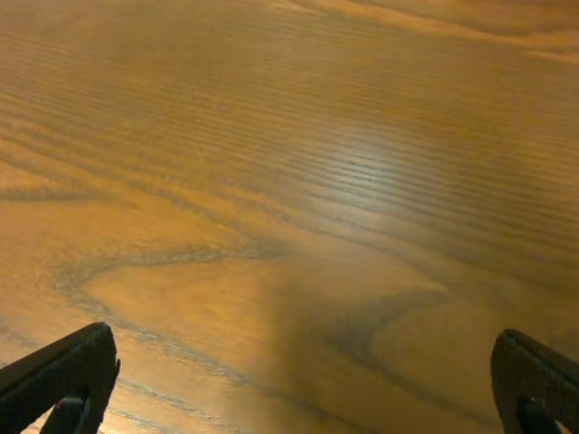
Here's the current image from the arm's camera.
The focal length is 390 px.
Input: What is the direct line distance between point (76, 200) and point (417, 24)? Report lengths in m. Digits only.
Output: 0.246
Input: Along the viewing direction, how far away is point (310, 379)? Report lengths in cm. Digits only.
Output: 17.0
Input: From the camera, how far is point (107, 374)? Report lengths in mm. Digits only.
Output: 94
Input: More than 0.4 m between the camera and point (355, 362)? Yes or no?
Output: No.
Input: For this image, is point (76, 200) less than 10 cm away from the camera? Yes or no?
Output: No.
